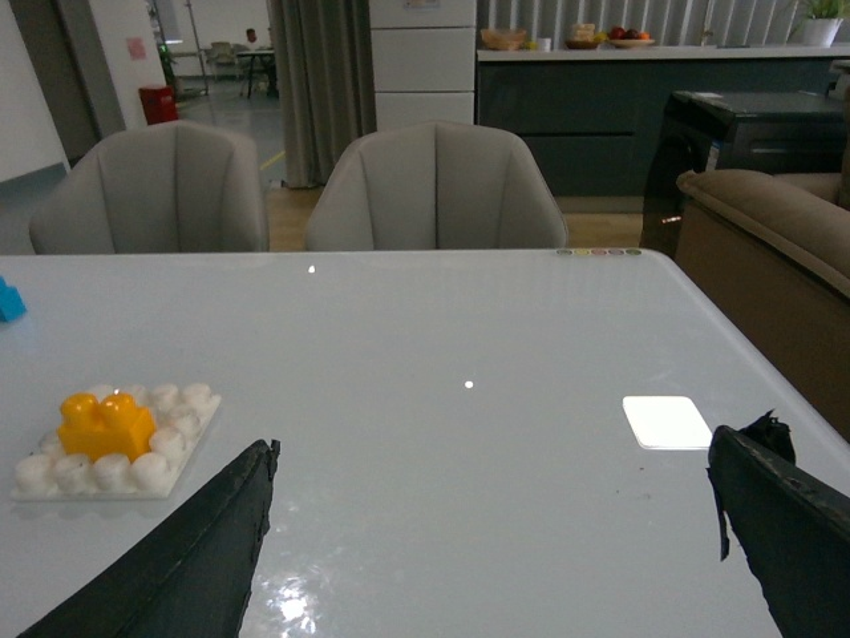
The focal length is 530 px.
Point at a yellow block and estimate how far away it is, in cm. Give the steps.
Pixel: (113, 425)
Edges: (106, 398), (106, 453)
Apparent span = 453 - 398 = 55 px
Real span ≈ 4.8 cm
Distance = focal length · real span / apparent span = 530 · 4.8 / 55 = 46.3 cm
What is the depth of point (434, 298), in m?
0.74
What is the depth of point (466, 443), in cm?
48.5
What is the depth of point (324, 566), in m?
0.38
